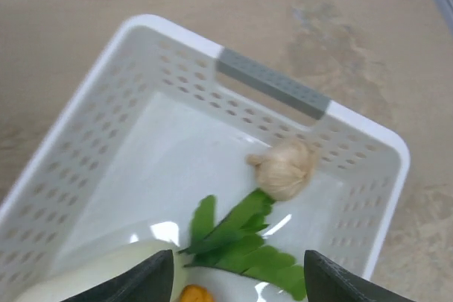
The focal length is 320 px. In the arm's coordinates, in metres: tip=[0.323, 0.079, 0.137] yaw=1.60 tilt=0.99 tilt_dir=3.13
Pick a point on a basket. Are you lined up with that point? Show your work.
Basket: at (154, 134)
Where the gripper would land if it went straight down: (229, 261)
Offset right in the picture ≈ -0.064 m
Offset up in the picture ≈ 0.106 m
Picture right, in the arm's axes = (cos(yaw), sin(yaw)) = (cos(1.60), sin(1.60)) = (-0.029, 1.000)
Picture up, in the arm's axes = (-sin(yaw), cos(yaw)) = (-1.000, -0.029)
Move = offset right × picture right + offset up × picture up = -0.064 × (-0.029, 1.000) + 0.106 × (-1.000, -0.029) = (-0.104, -0.067) m
Goal = tip + move = (0.323, 0.079) + (-0.104, -0.067) = (0.219, 0.012) m
Length of the move = √((-0.104)² + (-0.067)²) = 0.124 m
Lined up (within 0.02 m)? 0.124 ≥ 0.02, so no
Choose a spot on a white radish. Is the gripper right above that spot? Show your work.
White radish: at (77, 280)
Where the gripper would land if it went straight down: (229, 261)
Offset right in the picture ≈ -0.097 m
Offset up in the picture ≈ -0.011 m
Picture right, in the arm's axes = (cos(yaw), sin(yaw)) = (cos(1.60), sin(1.60)) = (-0.029, 1.000)
Picture up, in the arm's axes = (-sin(yaw), cos(yaw)) = (-1.000, -0.029)
Move = offset right × picture right + offset up × picture up = -0.097 × (-0.029, 1.000) + (-0.011) × (-1.000, -0.029) = (0.014, -0.097) m
Goal = tip + move = (0.323, 0.079) + (0.014, -0.097) = (0.337, -0.018) m
Length of the move = √(0.014² + (-0.097)²) = 0.098 m
Lined up (within 0.02 m)? 0.098 ≥ 0.02, so no
